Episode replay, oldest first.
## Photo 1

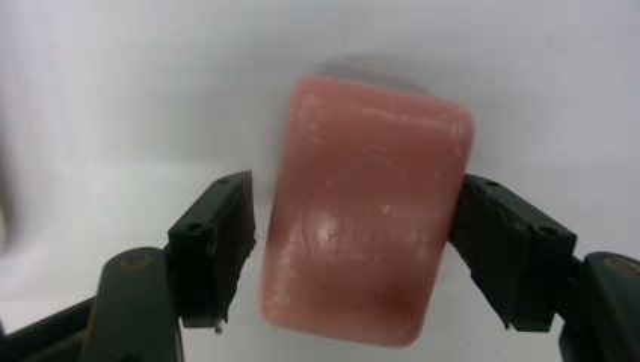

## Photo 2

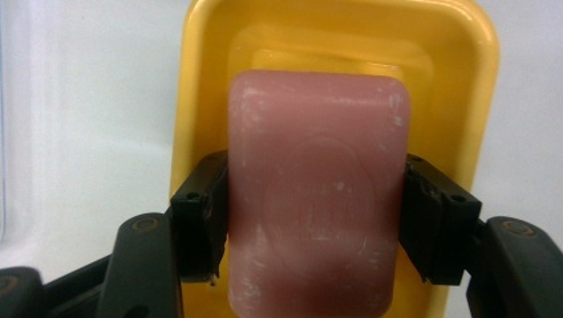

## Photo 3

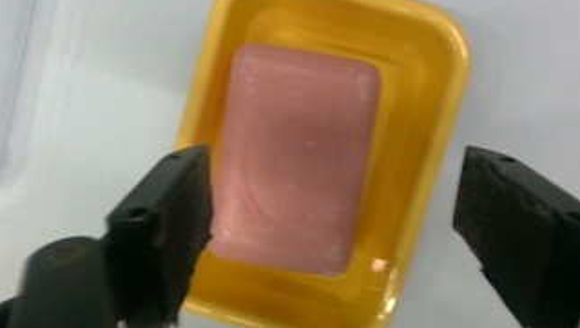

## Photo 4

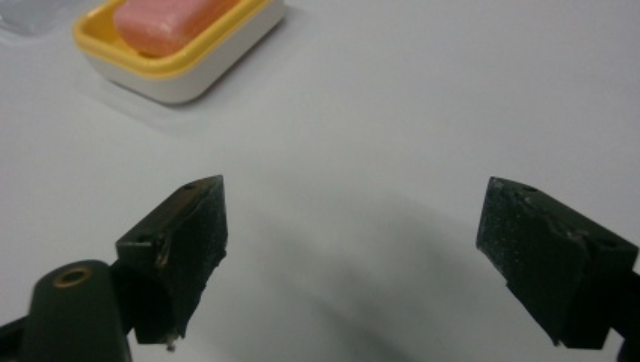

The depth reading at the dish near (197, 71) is 19.5 centimeters.
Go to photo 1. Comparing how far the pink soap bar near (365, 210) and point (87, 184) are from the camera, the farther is point (87, 184).
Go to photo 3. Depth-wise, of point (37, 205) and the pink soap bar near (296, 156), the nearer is the pink soap bar near (296, 156).
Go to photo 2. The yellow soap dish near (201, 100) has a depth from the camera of 9.2 centimeters.
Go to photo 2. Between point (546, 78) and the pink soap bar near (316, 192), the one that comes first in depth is the pink soap bar near (316, 192).
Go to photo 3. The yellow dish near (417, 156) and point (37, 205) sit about 17.0 centimeters from each other.
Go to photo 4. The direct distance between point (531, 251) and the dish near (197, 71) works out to 18.9 centimeters.
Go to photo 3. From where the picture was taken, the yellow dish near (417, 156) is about 14.3 centimeters away.
